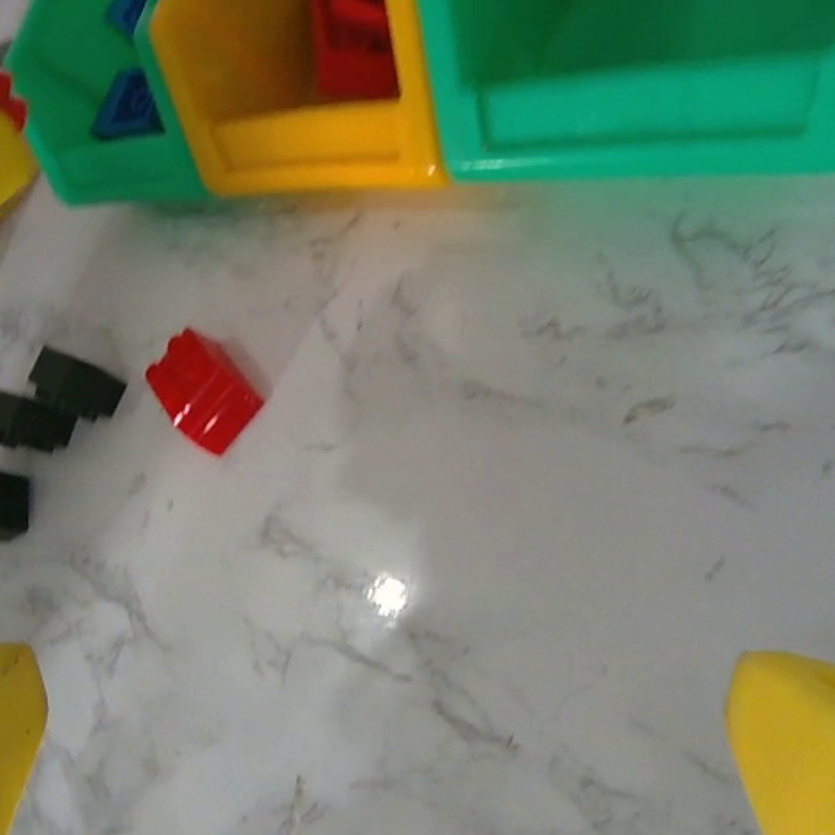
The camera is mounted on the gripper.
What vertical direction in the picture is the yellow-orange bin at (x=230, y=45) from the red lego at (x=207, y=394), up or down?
up
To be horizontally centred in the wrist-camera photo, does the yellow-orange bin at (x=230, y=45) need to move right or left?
right
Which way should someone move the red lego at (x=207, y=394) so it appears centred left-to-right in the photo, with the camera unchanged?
right
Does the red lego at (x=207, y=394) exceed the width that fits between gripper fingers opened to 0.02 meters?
yes
